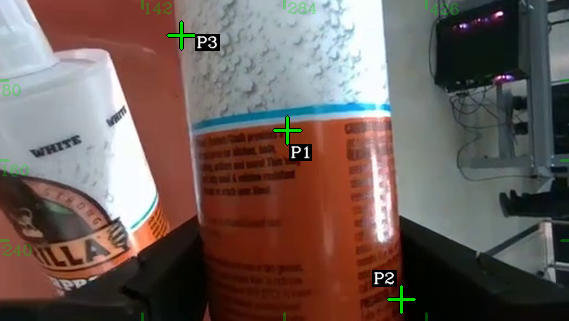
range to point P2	8.0 cm
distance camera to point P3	8.0 cm
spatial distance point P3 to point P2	7.8 cm
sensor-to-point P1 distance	6.8 cm
